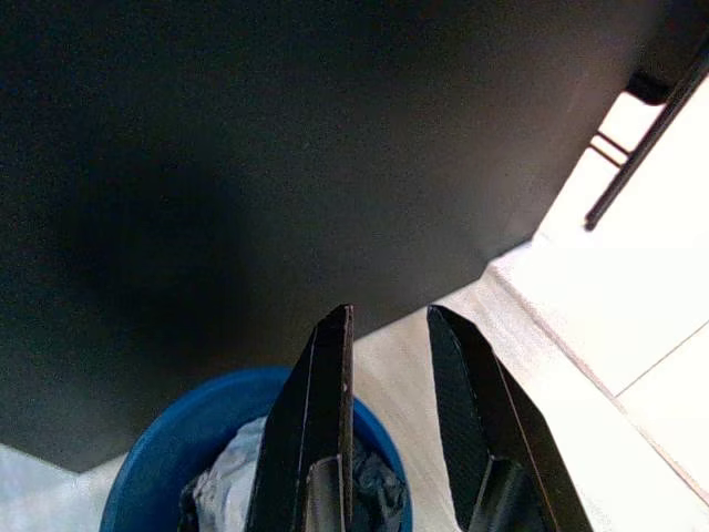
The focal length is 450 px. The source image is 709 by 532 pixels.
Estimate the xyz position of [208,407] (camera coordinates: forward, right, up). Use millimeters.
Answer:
(533, -173, -176)

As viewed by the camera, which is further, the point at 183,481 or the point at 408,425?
the point at 408,425

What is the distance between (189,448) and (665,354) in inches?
34.32

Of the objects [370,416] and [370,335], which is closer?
[370,416]

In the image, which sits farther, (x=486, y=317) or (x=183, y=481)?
(x=486, y=317)

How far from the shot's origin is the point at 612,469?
74.0 cm

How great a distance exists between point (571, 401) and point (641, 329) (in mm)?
244

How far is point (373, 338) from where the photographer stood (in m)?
0.84

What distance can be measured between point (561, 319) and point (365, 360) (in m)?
0.41

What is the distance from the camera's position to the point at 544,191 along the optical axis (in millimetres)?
860

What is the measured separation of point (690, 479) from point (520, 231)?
0.51m

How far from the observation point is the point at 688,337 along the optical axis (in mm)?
902

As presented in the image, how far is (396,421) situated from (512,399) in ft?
2.34

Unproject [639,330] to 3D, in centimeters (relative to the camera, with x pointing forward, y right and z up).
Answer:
(90.0, 57.3, -14.4)

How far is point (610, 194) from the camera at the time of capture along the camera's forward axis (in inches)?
37.46

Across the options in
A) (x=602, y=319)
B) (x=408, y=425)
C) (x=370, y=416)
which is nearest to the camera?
(x=370, y=416)

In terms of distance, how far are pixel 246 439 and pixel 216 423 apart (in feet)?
0.14

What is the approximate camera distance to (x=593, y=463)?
74.3 cm

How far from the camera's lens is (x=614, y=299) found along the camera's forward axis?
0.94m

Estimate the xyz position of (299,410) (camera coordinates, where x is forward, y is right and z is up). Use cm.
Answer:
(7.4, -0.9, -2.5)

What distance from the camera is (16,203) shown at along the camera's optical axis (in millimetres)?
312

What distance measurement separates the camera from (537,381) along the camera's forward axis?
819 mm

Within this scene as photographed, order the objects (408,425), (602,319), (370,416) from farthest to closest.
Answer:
(602,319), (408,425), (370,416)
